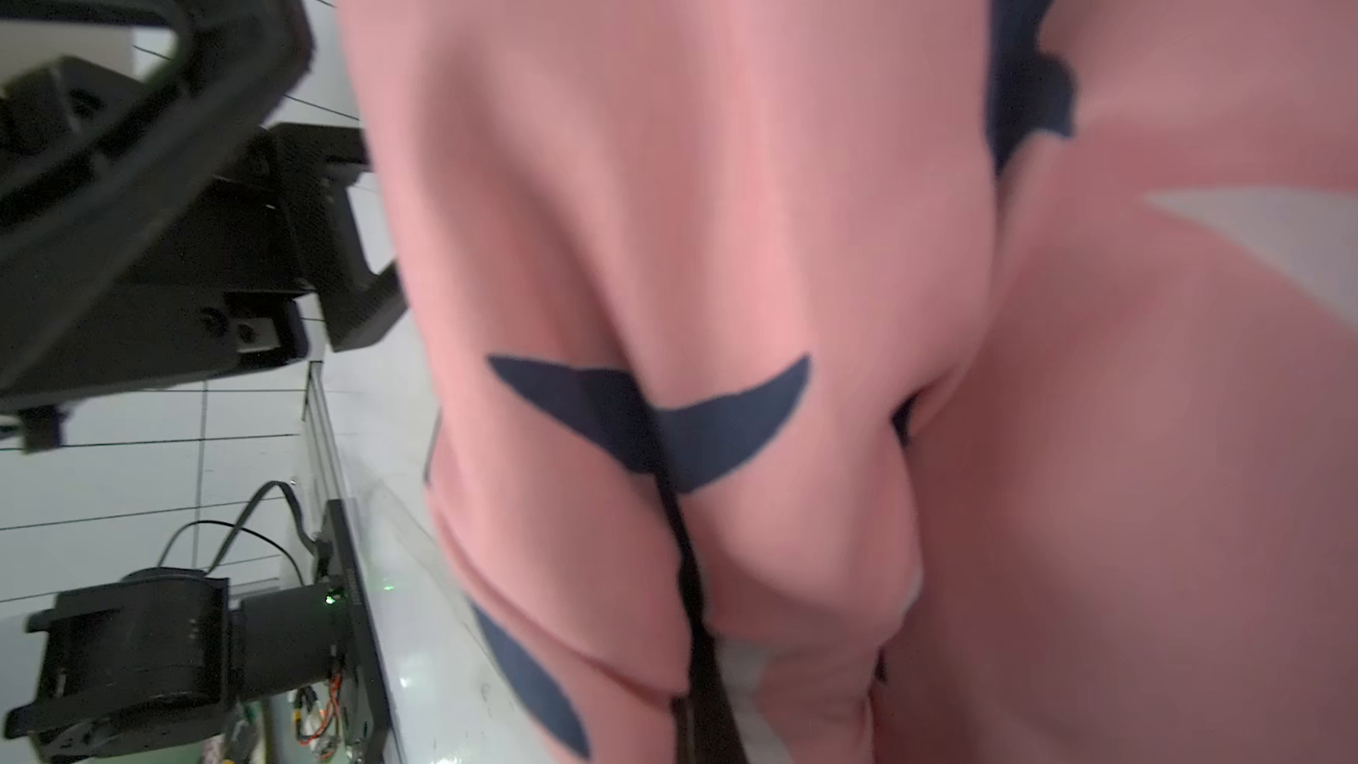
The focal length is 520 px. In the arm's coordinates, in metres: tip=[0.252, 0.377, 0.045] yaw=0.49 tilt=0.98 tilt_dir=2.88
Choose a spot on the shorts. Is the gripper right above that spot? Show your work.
Shorts: at (737, 222)
Going straight down, the gripper lands at: (772, 618)
Gap right in the picture ≈ 0.040 m (as if seen from straight overhead; perspective puts the point's pixel left of the landing spot)
Gap up in the picture ≈ 0.059 m
Picture right, in the arm's axes = (cos(yaw), sin(yaw)) = (cos(0.49), sin(0.49)) = (0.882, 0.471)
Picture up, in the arm's axes = (-sin(yaw), cos(yaw)) = (-0.471, 0.882)
Move = gap right × picture right + gap up × picture up = 0.040 × (0.882, 0.471) + 0.059 × (-0.471, 0.882) = (0.007, 0.071) m
New position = tip + move = (0.252, 0.377) + (0.007, 0.071) = (0.259, 0.448) m
Length of the move = √(0.007² + 0.071²) = 0.071 m
Lined up (within 0.02 m)? 0.071 ≥ 0.02, so no
